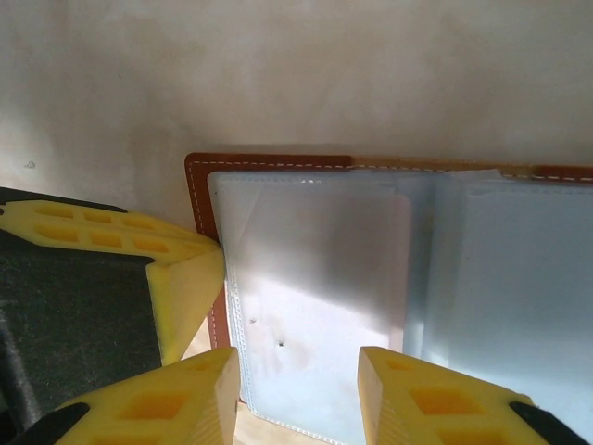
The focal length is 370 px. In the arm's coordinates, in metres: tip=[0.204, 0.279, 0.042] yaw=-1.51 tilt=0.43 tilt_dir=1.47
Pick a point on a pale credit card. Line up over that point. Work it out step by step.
Pale credit card: pixel (320, 251)
Going straight down, the gripper lands at: (335, 305)
Error right in the picture ≈ -0.006 m
Error up in the picture ≈ 0.018 m
Picture right, in the arm's axes = (cos(yaw), sin(yaw)) = (cos(-1.51), sin(-1.51)) = (0.061, -0.998)
Picture up, in the arm's axes = (-sin(yaw), cos(yaw)) = (0.998, 0.061)
Move = error right × picture right + error up × picture up = -0.006 × (0.061, -0.998) + 0.018 × (0.998, 0.061) = (0.018, 0.007) m
New position = tip + move = (0.204, 0.279) + (0.018, 0.007) = (0.222, 0.286) m
Distance to move = √(0.018² + 0.007²) = 0.019 m
Already lined up (within 0.02 m)? 0.019 < 0.02, so yes
